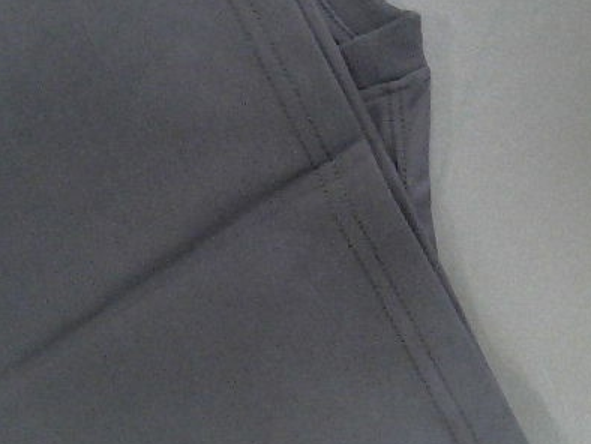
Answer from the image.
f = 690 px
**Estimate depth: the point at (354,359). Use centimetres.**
24.4 cm

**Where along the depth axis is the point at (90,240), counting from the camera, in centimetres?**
25.3 cm

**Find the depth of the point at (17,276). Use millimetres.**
255 mm

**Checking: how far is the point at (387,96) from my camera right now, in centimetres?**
24.6 cm

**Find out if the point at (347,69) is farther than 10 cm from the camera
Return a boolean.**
true

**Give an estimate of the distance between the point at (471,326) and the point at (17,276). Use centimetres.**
16.7 cm

